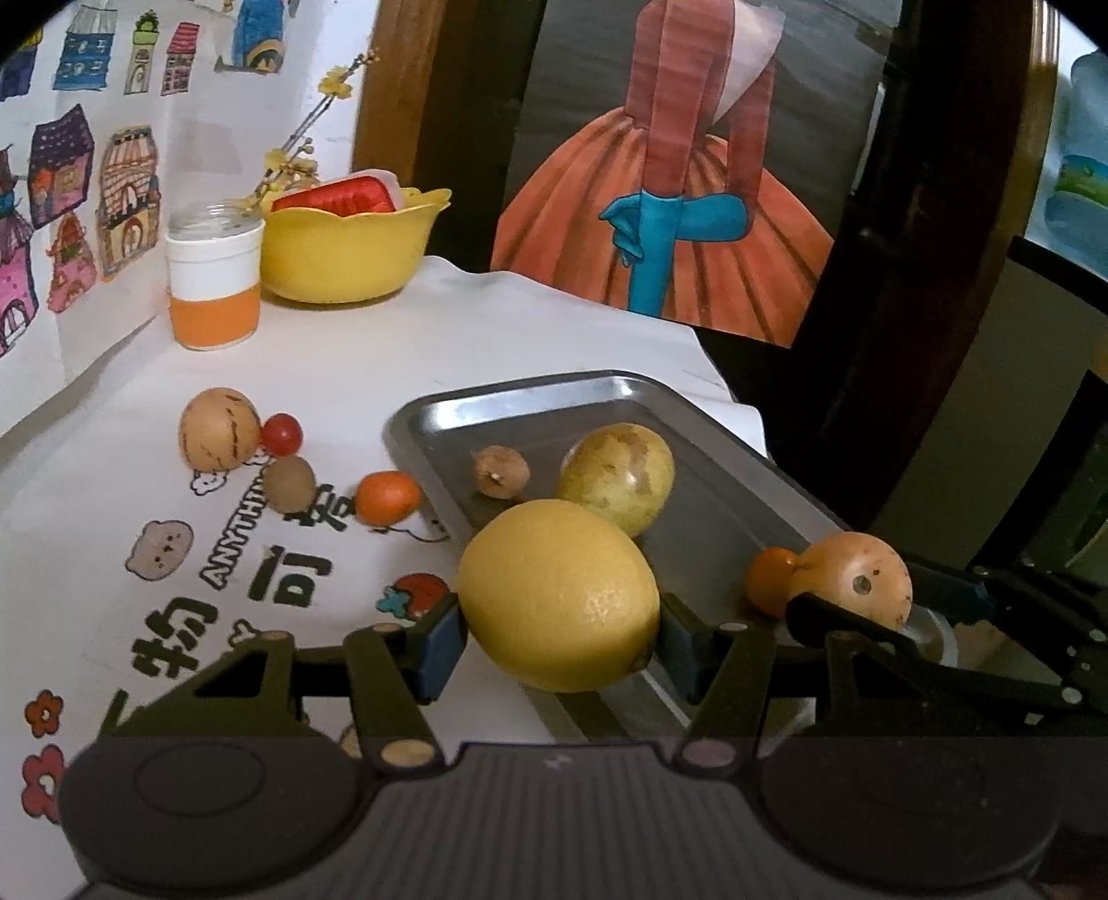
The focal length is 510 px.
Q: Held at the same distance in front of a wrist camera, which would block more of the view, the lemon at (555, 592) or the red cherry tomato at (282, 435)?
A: The lemon
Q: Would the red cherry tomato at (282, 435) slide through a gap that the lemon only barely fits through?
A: Yes
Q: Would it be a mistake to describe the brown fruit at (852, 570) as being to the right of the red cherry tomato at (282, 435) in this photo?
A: No
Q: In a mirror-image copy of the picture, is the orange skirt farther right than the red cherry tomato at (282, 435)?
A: No
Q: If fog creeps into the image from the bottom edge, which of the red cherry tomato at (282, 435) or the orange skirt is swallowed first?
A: The red cherry tomato
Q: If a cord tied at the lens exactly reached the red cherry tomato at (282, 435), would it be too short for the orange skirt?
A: Yes
